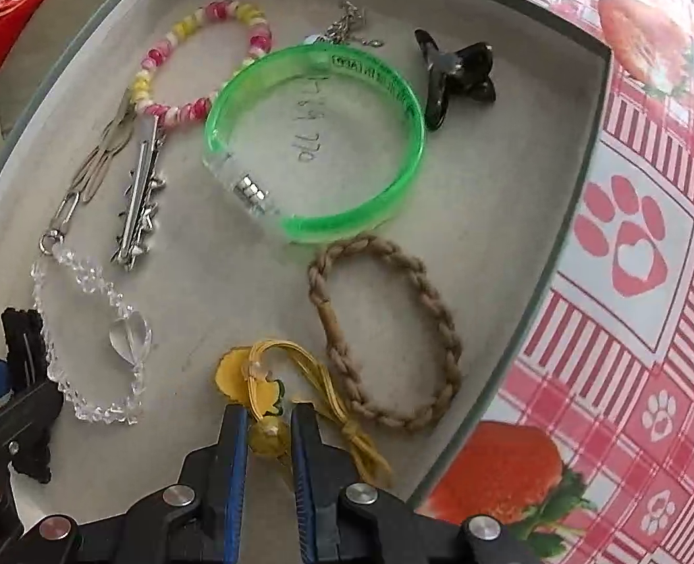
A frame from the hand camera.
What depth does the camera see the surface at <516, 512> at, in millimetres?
115 millimetres
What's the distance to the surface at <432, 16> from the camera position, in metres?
0.134 metres
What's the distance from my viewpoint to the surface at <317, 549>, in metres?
0.061 metres
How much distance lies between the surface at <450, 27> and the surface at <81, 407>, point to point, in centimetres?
21.3 centimetres
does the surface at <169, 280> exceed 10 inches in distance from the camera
No
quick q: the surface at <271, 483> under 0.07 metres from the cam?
No
